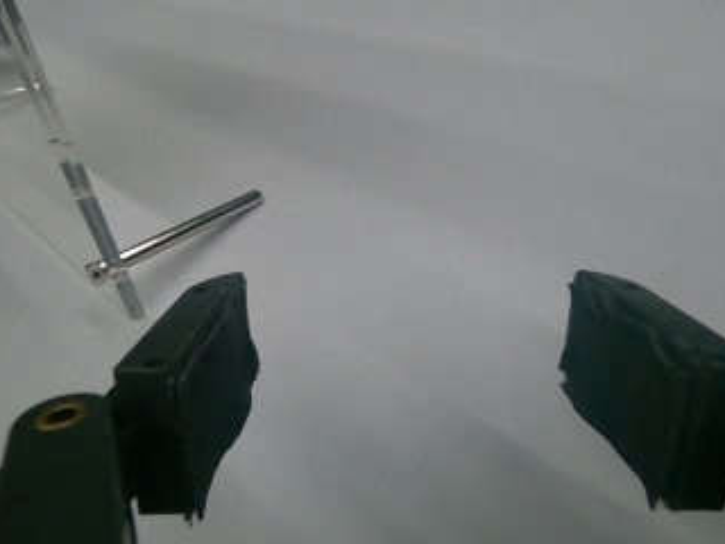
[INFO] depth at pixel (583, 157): 195 millimeters
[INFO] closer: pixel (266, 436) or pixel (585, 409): pixel (585, 409)
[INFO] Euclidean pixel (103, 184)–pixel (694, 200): 245 millimeters
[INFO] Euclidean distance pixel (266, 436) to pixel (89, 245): 121 millimeters
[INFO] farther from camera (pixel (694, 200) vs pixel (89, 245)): pixel (89, 245)
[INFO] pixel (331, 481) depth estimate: 122 millimeters
